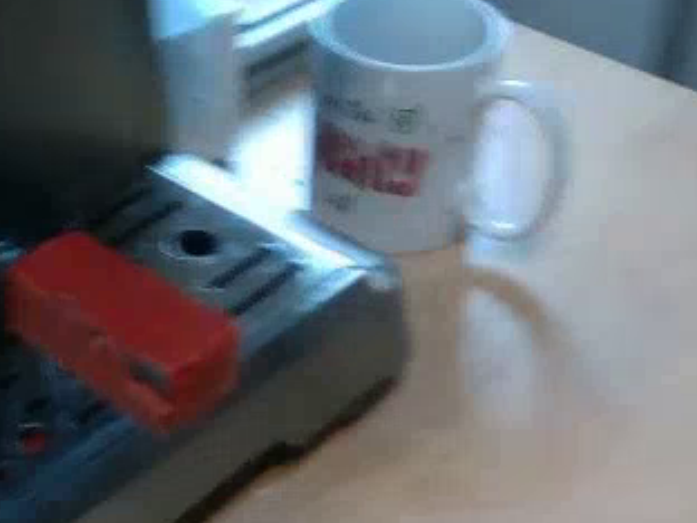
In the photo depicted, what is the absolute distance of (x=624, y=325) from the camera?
0.577 m

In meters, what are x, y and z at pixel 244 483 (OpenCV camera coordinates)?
(-0.037, 0.080, 0.485)

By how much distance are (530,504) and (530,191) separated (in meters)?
0.213

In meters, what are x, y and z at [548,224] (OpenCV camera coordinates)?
(0.092, -0.017, 0.637)

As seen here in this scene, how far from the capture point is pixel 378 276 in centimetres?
50.5

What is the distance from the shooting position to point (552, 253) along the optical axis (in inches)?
24.32

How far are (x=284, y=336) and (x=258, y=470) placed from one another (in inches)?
2.19

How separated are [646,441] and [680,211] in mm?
167

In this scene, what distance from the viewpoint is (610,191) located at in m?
0.664

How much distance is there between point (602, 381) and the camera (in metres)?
0.546

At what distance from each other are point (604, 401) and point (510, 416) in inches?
1.55

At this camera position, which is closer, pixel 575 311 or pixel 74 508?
pixel 74 508

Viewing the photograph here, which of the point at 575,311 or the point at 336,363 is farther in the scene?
the point at 575,311

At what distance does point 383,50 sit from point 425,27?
0.070 feet

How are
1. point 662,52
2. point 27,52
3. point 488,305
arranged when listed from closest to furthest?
point 27,52 → point 488,305 → point 662,52

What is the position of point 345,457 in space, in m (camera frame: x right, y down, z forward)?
(-0.001, 0.073, 0.500)

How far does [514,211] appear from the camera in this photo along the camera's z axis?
0.647 meters

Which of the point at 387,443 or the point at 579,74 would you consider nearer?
the point at 387,443

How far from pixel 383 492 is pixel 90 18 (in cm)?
20.4

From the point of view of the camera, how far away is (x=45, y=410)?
43.4 cm

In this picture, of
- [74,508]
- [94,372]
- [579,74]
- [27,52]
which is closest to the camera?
[94,372]

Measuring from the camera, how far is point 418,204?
1.956 feet

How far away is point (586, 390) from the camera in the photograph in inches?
21.28
